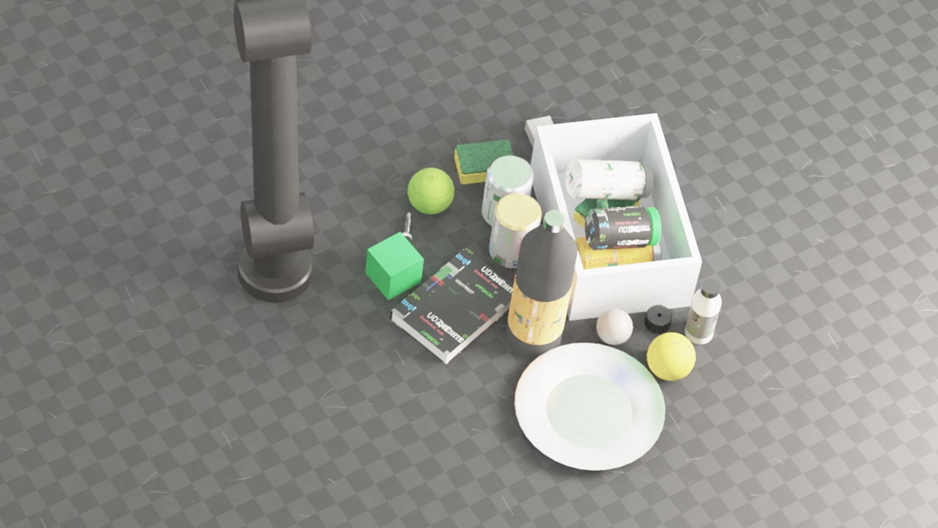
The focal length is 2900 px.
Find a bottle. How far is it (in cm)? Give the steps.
Pixel: (541, 287)
Opposite edges: (514, 279), (570, 289)
Size in pixels = sqrt((570 - 514)^2 + (289 - 279)^2) = 57 px
Real size: about 8.7 cm
Depth = focal length * real size / size in pixels = 2900 * 8.7 / 57 = 442.6 cm
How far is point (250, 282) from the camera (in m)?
4.558
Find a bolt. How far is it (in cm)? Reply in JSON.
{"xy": [407, 227], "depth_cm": 467.2}
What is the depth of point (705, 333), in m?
4.579
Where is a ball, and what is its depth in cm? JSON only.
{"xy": [614, 326], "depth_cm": 454.6}
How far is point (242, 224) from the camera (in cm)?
453.2
